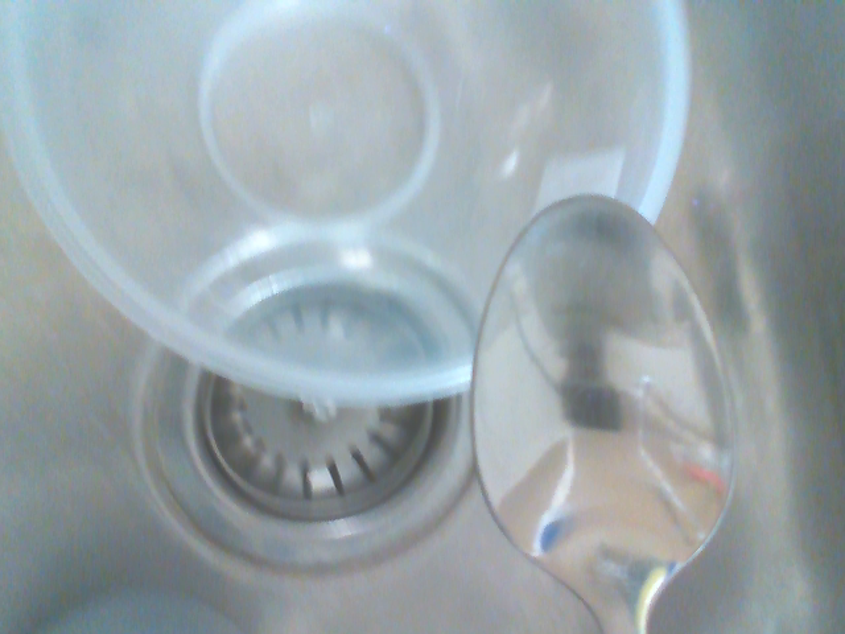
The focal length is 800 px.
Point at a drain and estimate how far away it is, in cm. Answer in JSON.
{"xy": [304, 461], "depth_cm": 26.4}
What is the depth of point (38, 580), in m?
0.241
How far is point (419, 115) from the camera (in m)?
0.267
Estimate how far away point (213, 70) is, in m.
0.247
